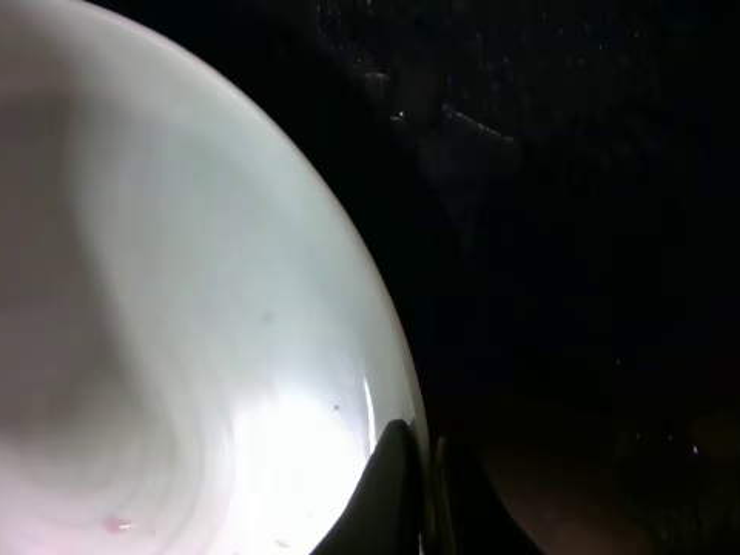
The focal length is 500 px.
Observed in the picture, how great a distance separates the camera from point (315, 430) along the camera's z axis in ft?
0.350

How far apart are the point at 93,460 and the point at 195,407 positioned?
3.1 centimetres

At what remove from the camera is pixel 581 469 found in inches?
3.88

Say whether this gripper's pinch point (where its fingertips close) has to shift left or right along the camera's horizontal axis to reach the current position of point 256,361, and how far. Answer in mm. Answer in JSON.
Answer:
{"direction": "left", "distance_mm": 31}

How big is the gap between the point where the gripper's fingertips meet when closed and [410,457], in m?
0.016

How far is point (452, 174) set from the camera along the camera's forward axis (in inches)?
3.90

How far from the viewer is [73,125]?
0.365 feet

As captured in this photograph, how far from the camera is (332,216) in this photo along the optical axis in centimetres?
10.0

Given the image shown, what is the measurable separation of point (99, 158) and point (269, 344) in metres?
0.054

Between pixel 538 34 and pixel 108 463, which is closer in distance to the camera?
pixel 538 34

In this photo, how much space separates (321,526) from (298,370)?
0.116 feet

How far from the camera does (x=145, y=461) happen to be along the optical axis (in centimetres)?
11.8

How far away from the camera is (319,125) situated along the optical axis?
105 mm

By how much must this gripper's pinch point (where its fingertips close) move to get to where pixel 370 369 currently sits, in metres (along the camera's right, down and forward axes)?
(-0.007, -0.016, 0.008)

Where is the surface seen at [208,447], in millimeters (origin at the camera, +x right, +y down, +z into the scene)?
(-35, 38, 114)

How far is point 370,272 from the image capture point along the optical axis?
0.329 feet

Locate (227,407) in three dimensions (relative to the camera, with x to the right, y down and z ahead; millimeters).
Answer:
(-31, 28, 111)

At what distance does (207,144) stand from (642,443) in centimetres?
10.6

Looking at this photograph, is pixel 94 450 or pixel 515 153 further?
pixel 94 450

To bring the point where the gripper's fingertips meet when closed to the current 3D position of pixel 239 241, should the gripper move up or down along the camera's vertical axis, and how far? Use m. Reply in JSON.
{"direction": "up", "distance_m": 0.042}

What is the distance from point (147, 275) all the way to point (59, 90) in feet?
0.141

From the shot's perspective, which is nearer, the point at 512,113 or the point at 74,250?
the point at 512,113

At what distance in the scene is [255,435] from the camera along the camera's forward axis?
110 mm

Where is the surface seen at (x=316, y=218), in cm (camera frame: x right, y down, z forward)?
(-1.0, -1.2, 10.1)

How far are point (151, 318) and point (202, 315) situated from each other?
1.3 cm
